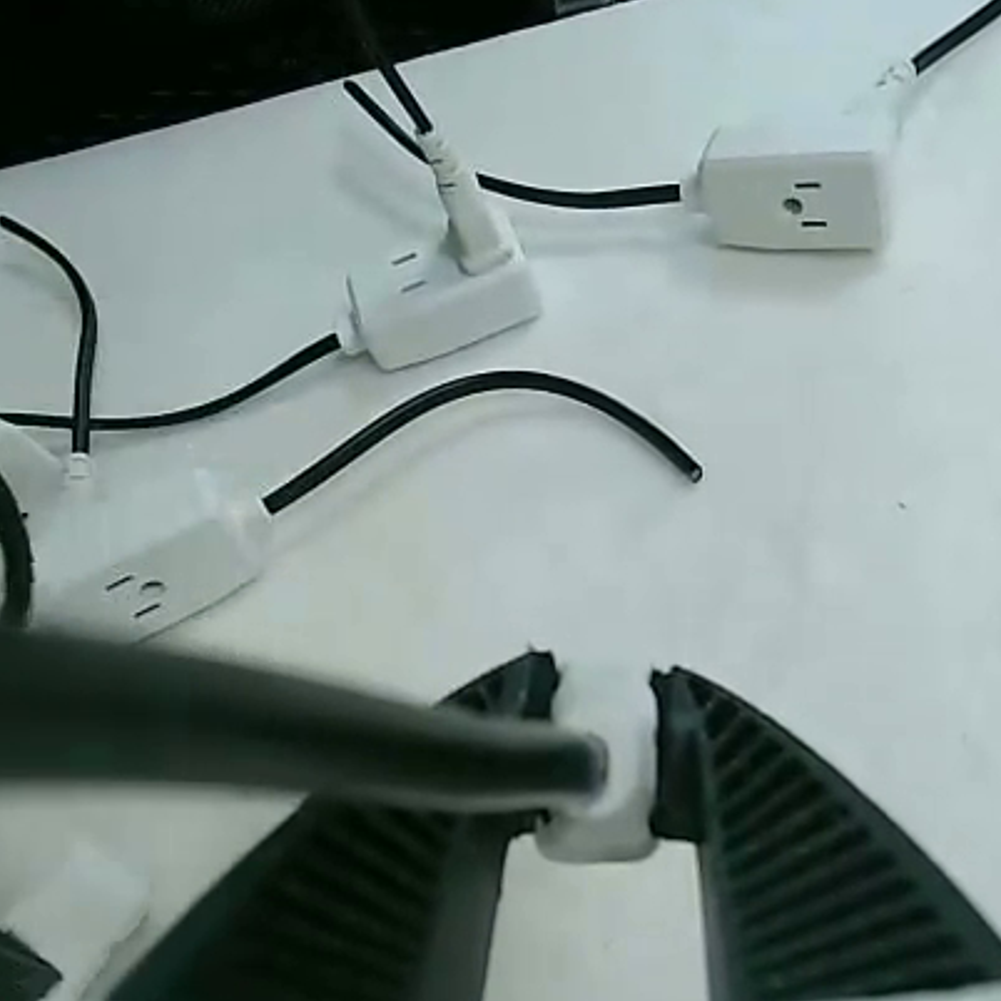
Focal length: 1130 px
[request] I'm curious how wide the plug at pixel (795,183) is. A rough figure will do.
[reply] About 3 centimeters, judging by the image.
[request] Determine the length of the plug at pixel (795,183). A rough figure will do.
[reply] Around 5 centimeters long.
